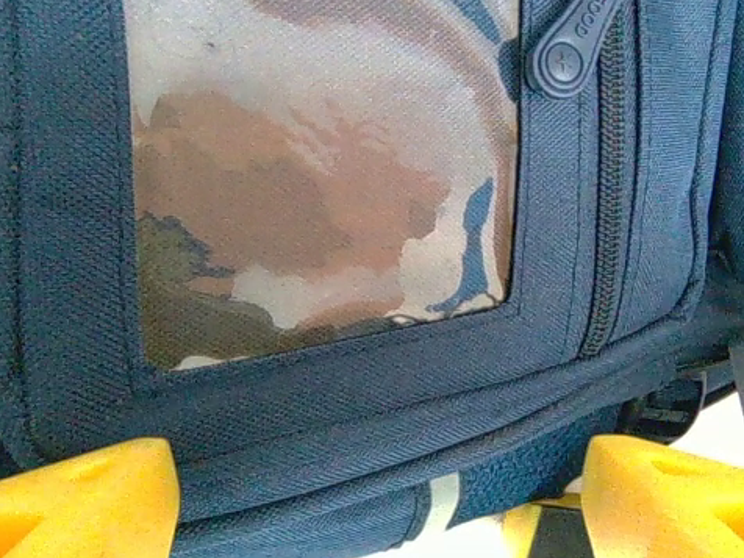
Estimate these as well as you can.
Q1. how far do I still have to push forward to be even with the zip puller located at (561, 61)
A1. 6.7 cm

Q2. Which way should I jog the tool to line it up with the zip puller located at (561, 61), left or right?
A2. right

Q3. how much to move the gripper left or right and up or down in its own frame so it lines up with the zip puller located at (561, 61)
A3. right by 3.9 cm, then up by 4.9 cm

